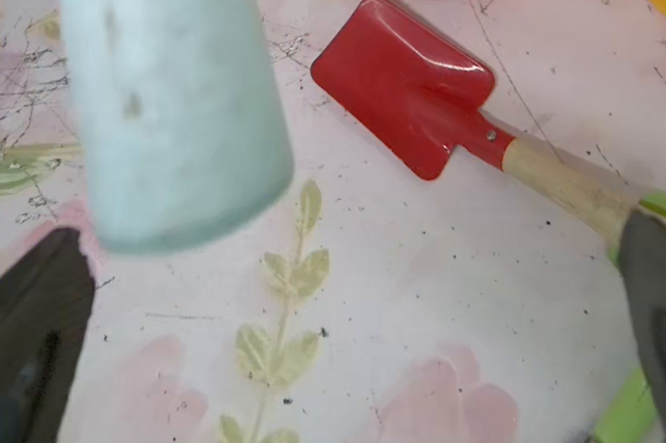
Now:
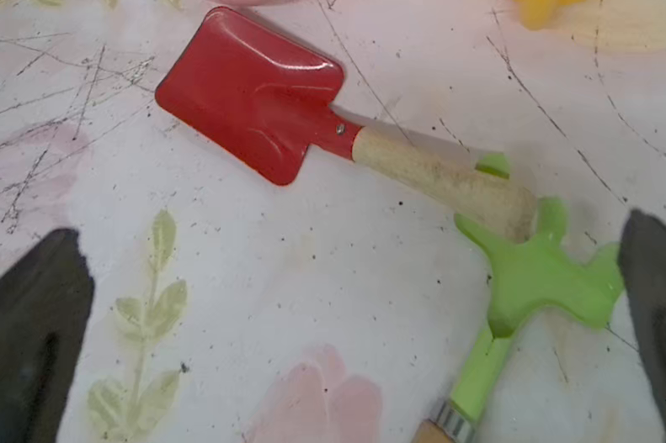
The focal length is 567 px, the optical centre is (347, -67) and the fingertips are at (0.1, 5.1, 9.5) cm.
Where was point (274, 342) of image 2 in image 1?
[410, 331]
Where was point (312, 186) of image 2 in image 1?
[457, 186]
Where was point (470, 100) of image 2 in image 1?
[631, 131]
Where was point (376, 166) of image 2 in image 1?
[528, 181]
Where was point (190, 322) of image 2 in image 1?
[331, 291]
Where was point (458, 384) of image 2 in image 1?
[603, 421]
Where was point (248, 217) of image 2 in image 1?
[391, 203]
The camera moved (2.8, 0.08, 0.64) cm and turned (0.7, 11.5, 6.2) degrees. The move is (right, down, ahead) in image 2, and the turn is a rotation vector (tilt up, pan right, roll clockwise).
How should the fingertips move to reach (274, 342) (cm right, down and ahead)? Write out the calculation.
Same point in image 1: (410, 331)
Lens distortion: small
Without the rotation = (410, 331) rotated by (-0.7, -11.5, -6.2) degrees = (339, 335)
Shift in x = 339 - 274 = 65 px
Pixels from centre = 339 - 347 = -8 px
Depth = (focal length × move right - pixels from centre × move ahead) / shift = (567 × 2.8 - (-8) × 0.64) / 65 = (1587.6 - (-5.12)) / 65 = 1592.72 / 65 = 24.5 cm
Right of the camera ≈ -3.1 cm
Down from the camera ≈ 16.5 cm
Offset = (right, down, depth) - fingertips = (-3.1, 16.5, 24.5) - (0.1, 5.1, 9.5) = (-3.2, 11.4, 15.0) cm
Is that point where the fingertips would close? no
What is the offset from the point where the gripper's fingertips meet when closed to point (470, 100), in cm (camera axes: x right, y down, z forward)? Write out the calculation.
Same point in image 1: (631, 131)
Lens distortion: small
Without the rotation = (631, 131) rotated by (-0.7, -11.5, -6.2) degrees = (519, 99)
Shift in x = 519 - 470 = 49 px
Pixels from centre = 519 - 347 = 172 px
Depth = (focal length × move right - pixels from centre × move ahead) / shift = (567 × 2.8 - 172 × 0.64) / 49 = (1587.6 - 110.08) / 49 = 1477.52 / 49 = 30.2 cm
Right of the camera ≈ 6.6 cm
Down from the camera ≈ 8.3 cm
Offset = (right, down, depth) - fingertips = (6.6, 8.3, 30.2) - (0.1, 5.1, 9.5) = (6.5, 3.2, 20.7) cm
Is that point where the fingertips would close? no
